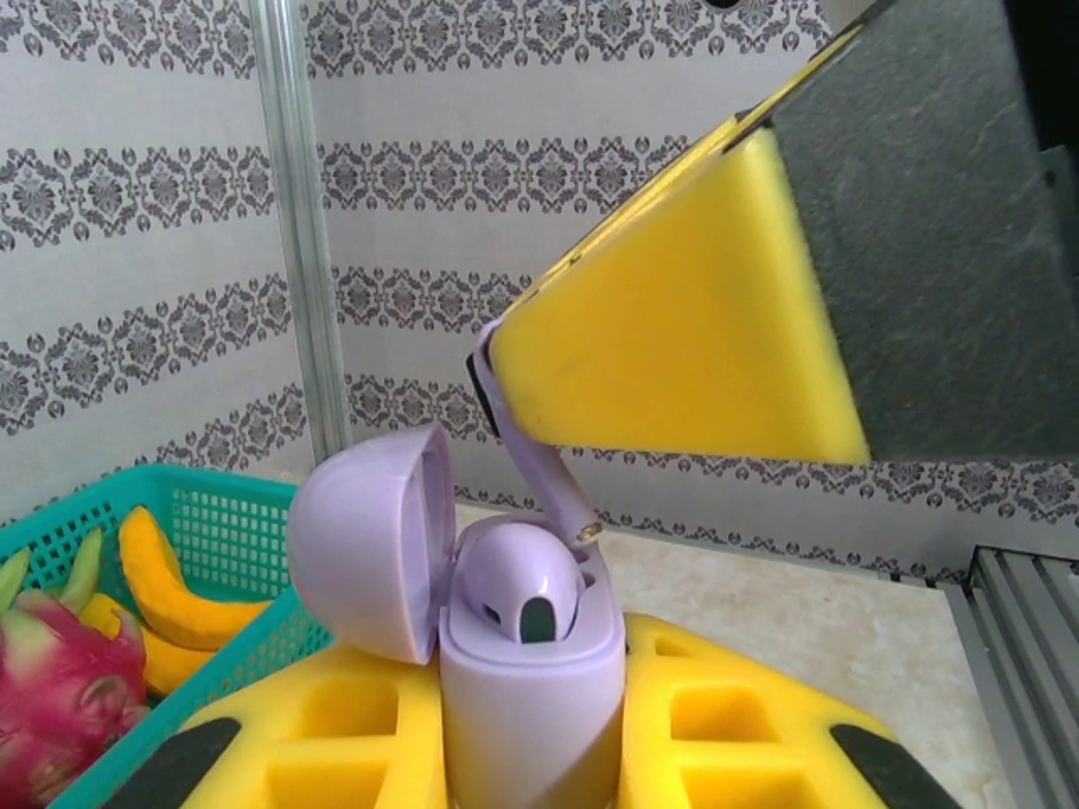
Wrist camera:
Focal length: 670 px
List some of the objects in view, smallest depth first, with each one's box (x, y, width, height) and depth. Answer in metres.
pink dragon fruit: [0, 590, 148, 219], 0.362 m
yellow banana: [79, 592, 133, 106], 0.451 m
yellow banana: [120, 506, 150, 145], 0.496 m
teal plastic basket: [0, 465, 330, 344], 0.568 m

